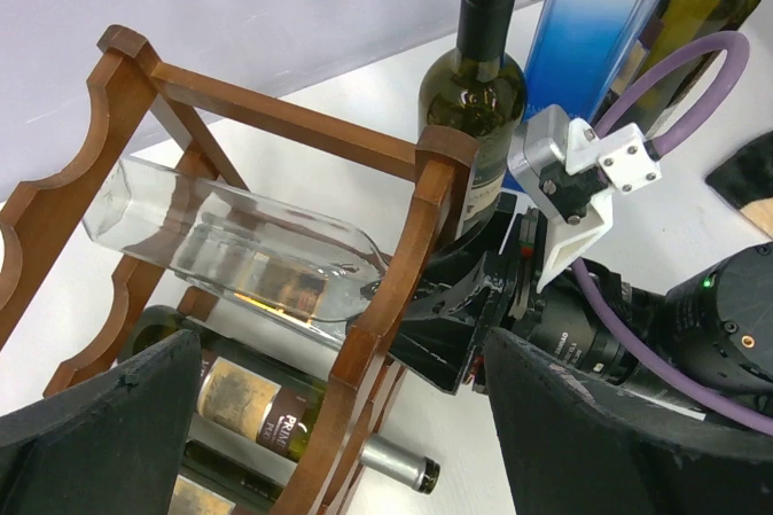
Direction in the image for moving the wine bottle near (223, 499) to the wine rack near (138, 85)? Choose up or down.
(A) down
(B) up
(B)
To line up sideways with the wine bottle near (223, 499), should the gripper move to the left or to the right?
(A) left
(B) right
(A)
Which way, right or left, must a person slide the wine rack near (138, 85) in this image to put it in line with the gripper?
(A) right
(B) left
(A)
